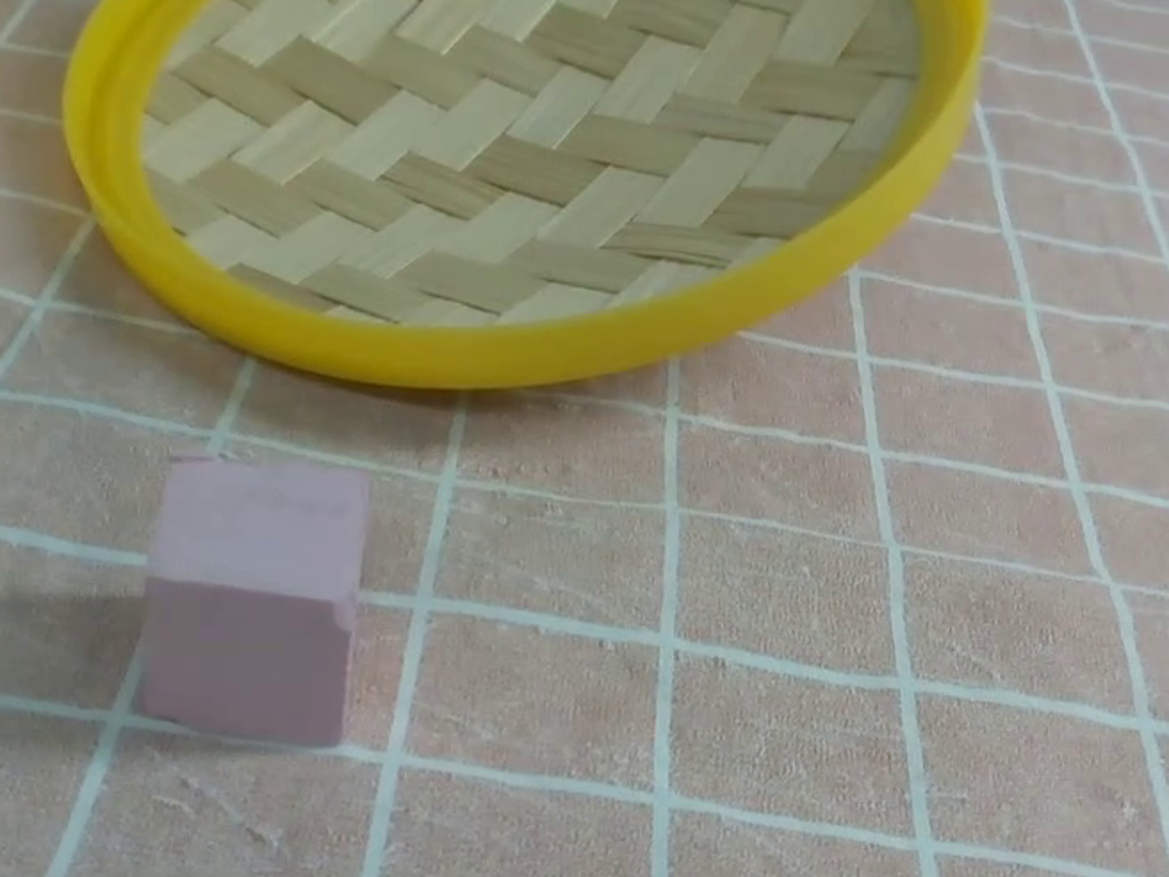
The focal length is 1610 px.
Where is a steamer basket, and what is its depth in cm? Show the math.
Pixel: (462, 179)
Edge pixels: (82, 180), (936, 180)
Apparent span = 936 − 82 = 854 px
Actual span ≈ 20.0 cm
Distance from the camera = focal length × actual span ÷ apparent span = 1610 × 20.0 ÷ 854 = 37.7 cm
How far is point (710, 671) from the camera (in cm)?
31.6
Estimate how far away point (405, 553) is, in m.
0.33
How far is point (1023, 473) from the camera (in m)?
0.38
